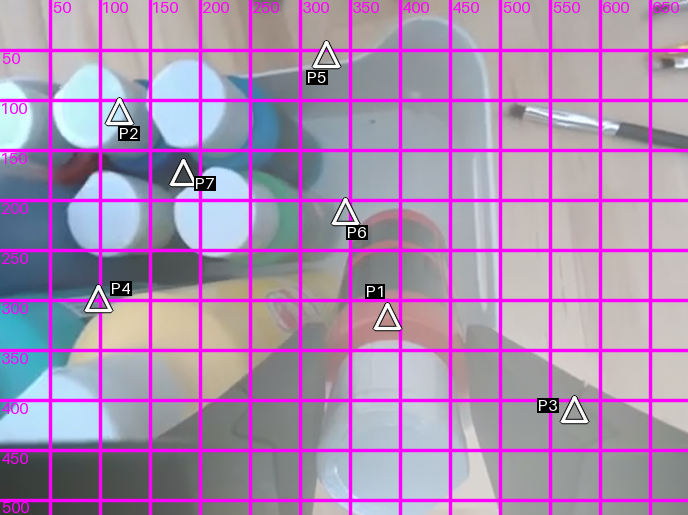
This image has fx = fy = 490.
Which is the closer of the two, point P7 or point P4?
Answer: point P4
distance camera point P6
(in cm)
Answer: 23.7cm
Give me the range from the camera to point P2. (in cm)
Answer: 15.0cm
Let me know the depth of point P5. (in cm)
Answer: 24.3cm
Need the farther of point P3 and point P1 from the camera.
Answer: point P1
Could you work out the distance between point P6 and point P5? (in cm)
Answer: 7.9cm
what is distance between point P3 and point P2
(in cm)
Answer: 14.7cm
